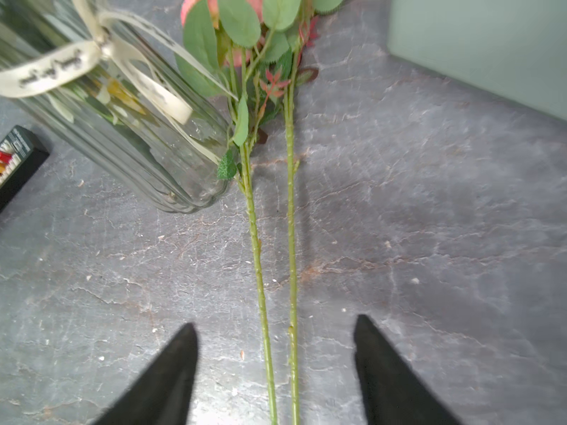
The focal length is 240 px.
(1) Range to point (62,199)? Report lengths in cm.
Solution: 27.9
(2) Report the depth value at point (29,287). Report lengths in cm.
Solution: 25.4
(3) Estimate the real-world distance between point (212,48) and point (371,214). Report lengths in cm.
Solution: 18.6
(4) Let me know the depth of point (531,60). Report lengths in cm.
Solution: 16.3
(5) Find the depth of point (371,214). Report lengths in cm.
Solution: 20.3
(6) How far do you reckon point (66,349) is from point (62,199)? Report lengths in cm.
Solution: 16.2
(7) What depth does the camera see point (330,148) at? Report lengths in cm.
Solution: 22.6
